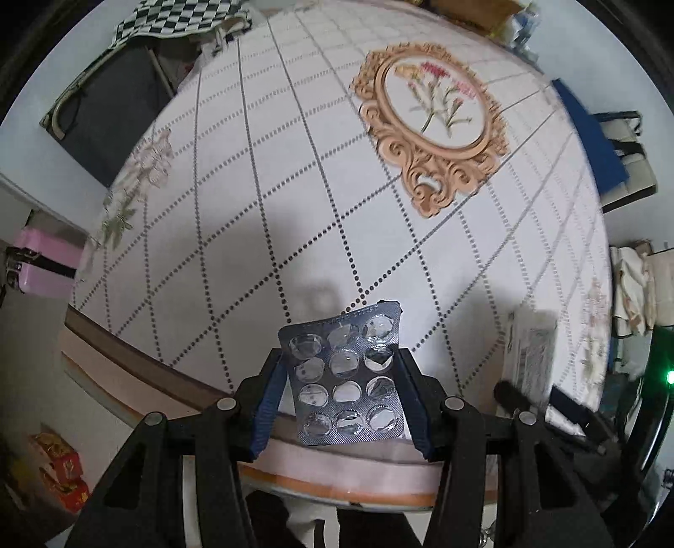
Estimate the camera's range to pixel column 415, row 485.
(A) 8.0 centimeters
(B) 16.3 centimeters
(B)

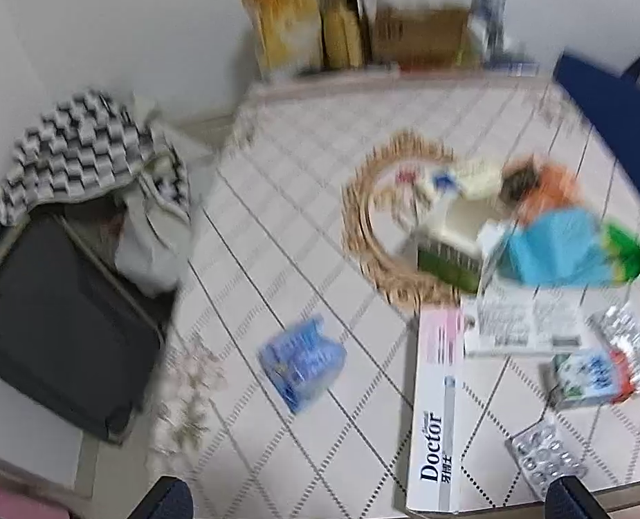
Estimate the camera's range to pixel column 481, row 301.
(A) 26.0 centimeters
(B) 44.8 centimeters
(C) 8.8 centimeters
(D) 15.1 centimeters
(B)

